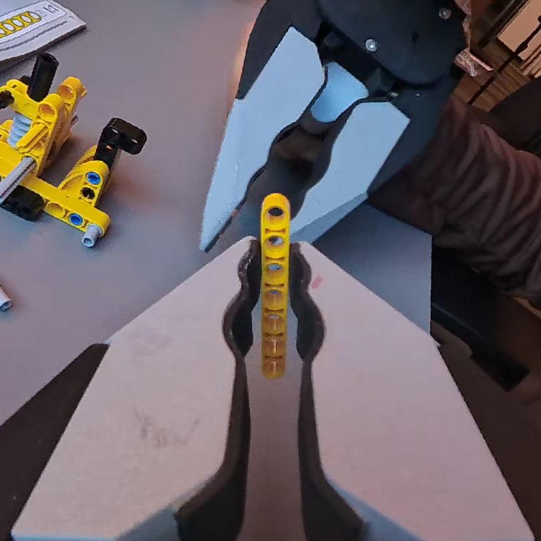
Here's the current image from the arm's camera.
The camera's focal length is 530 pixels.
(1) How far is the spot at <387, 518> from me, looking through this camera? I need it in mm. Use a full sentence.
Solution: Along the camera's viewing axis, the spot at <387, 518> is 65 millimetres out.
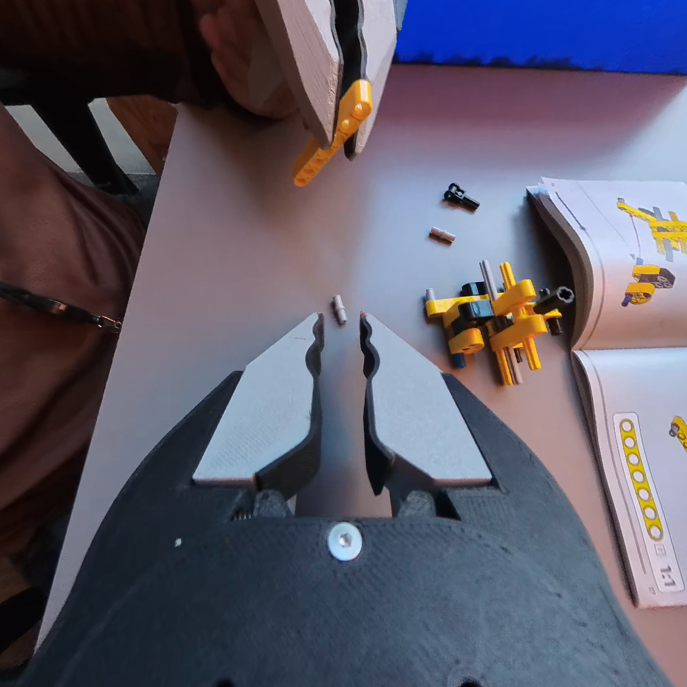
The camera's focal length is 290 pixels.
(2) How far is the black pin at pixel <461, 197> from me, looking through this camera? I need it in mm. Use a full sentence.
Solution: Along the camera's viewing axis, the black pin at pixel <461, 197> is 188 millimetres out.
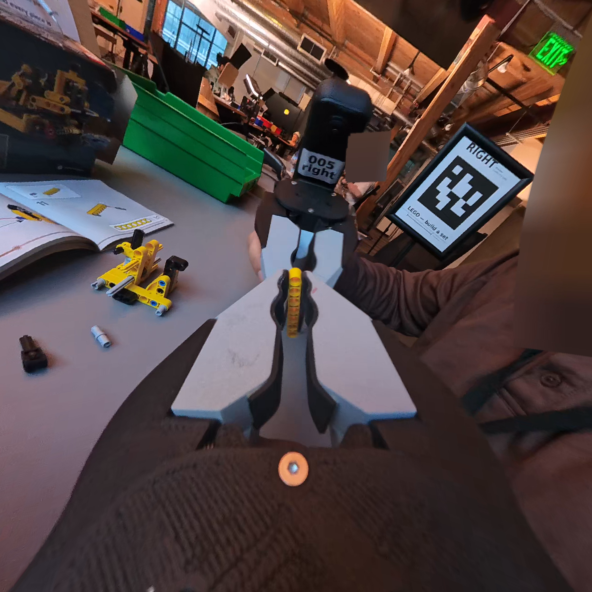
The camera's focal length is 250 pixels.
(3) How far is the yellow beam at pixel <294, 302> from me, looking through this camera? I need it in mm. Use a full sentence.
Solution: Along the camera's viewing axis, the yellow beam at pixel <294, 302> is 139 millimetres out.
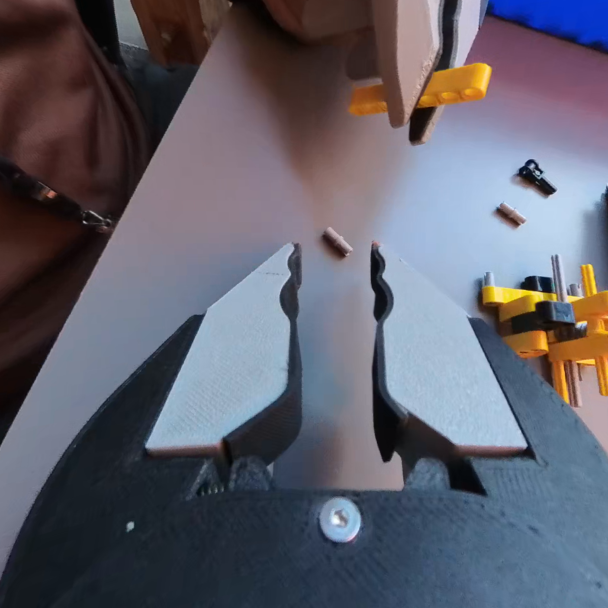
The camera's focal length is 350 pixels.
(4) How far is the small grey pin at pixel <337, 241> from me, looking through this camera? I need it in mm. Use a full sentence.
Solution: Along the camera's viewing axis, the small grey pin at pixel <337, 241> is 165 millimetres out.
